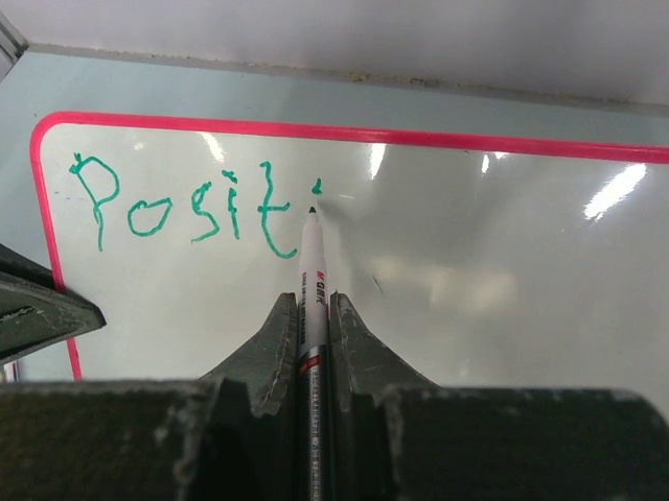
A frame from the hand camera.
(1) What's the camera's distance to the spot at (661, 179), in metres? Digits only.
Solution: 0.176
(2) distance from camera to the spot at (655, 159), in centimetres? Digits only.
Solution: 17.4
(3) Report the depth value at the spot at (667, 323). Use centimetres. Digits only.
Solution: 19.1
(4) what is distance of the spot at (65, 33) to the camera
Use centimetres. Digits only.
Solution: 62.8
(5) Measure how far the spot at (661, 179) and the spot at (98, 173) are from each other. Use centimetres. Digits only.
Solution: 24.5
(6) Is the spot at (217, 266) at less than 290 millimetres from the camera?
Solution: Yep.
